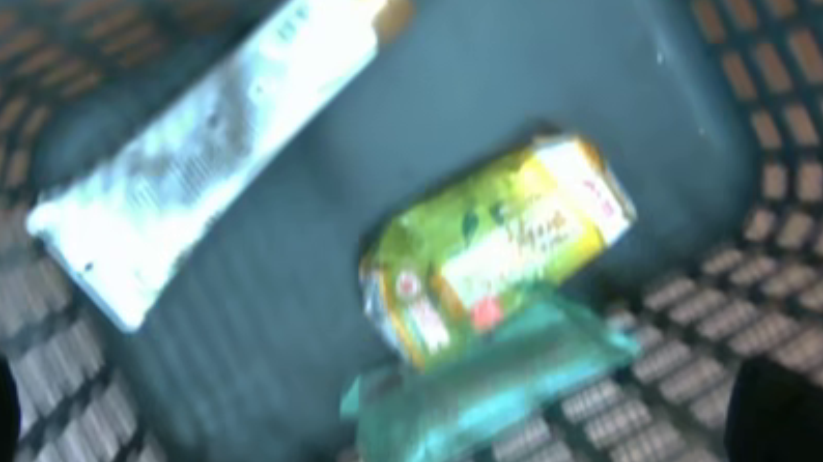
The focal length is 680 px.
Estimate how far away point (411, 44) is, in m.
0.381
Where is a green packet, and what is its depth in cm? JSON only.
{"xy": [498, 237], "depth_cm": 33.4}
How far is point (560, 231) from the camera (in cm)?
33.5
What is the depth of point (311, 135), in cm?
37.4
